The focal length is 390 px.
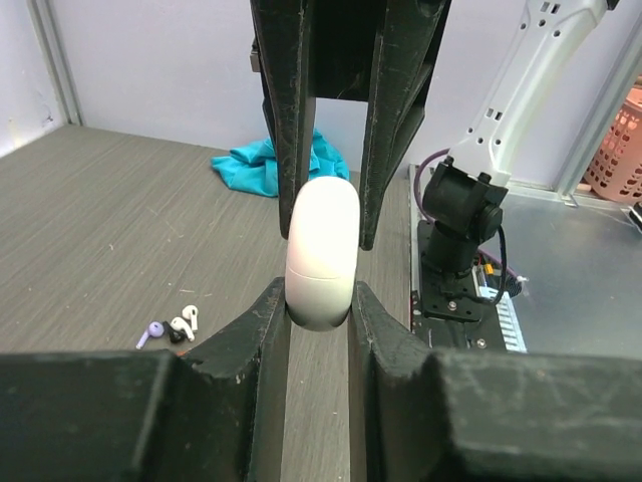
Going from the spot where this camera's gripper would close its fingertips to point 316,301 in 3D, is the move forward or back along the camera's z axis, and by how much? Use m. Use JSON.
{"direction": "back", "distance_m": 0.040}

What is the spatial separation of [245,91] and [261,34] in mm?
679

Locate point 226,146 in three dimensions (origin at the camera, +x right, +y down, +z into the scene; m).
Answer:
(-0.199, -0.201, 0.825)

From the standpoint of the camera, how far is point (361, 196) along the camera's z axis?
0.13m

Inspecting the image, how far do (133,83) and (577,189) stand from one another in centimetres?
89.8

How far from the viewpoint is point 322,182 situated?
11.8 centimetres

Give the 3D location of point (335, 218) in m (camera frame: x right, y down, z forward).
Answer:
(0.004, -0.007, 0.112)

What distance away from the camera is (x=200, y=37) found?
0.71 meters

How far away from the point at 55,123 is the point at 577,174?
1035 mm

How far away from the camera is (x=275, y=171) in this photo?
0.63 meters

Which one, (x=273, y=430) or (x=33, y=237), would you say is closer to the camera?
(x=273, y=430)

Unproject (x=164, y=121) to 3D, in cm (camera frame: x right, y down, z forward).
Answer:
(-32.7, -25.2, 81.5)

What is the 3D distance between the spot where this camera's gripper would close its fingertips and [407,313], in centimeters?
34.4

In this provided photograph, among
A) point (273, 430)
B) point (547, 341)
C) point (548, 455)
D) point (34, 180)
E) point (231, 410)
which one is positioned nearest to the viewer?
point (548, 455)

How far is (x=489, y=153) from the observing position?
1.370 feet

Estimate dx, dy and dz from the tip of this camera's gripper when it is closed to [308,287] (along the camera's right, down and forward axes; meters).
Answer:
(-0.001, -0.004, -0.041)

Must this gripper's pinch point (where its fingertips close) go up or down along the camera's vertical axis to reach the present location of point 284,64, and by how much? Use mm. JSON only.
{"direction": "up", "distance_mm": 73}

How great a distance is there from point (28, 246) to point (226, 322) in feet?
0.96

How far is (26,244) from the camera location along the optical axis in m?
0.50

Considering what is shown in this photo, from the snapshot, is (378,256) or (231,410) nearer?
(231,410)

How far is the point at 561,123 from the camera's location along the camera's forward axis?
69.6cm

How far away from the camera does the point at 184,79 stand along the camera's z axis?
756 mm

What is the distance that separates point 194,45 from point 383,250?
515 millimetres

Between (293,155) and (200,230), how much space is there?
460mm

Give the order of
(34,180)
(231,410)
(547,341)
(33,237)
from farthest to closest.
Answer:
1. (34,180)
2. (33,237)
3. (547,341)
4. (231,410)

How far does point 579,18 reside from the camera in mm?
357

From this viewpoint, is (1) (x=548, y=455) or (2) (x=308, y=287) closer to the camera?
(1) (x=548, y=455)
